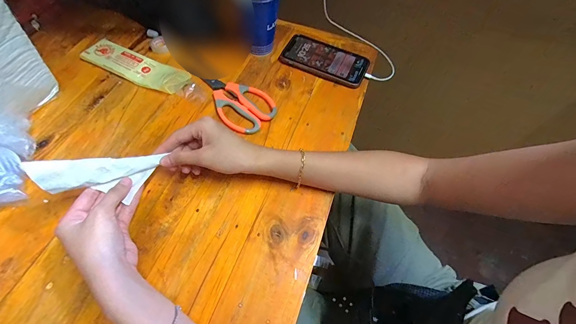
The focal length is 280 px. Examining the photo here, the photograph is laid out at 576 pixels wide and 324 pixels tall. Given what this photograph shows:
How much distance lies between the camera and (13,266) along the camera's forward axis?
315 millimetres

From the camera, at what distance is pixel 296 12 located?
56.3 centimetres

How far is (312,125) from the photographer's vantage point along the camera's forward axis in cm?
44.5

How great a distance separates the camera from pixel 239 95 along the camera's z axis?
1.481ft

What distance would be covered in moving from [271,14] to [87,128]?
1.073 ft

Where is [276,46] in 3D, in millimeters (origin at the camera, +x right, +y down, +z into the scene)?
(-21, -219, 531)

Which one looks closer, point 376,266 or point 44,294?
point 44,294

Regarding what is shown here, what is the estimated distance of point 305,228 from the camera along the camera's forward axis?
0.356 meters

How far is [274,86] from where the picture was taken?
0.482 metres

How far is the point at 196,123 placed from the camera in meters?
0.339

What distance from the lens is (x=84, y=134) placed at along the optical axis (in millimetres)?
409

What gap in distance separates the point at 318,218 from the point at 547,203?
22.7 centimetres

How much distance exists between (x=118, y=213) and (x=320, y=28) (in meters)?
0.481

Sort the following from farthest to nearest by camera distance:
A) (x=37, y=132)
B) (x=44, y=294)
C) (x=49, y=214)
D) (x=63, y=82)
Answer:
(x=63, y=82)
(x=37, y=132)
(x=49, y=214)
(x=44, y=294)

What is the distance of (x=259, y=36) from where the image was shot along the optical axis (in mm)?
488

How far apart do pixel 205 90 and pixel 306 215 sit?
264 mm

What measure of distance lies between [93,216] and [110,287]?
0.248ft

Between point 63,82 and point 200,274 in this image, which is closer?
point 200,274

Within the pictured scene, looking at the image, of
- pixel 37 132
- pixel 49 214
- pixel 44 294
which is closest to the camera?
pixel 44 294

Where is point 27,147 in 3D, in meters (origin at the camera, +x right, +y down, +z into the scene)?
(-0.355, -0.020, 0.382)

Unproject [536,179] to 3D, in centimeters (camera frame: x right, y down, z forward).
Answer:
(21.3, 1.5, 24.0)

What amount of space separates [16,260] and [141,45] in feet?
1.240

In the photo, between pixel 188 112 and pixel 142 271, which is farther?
pixel 188 112
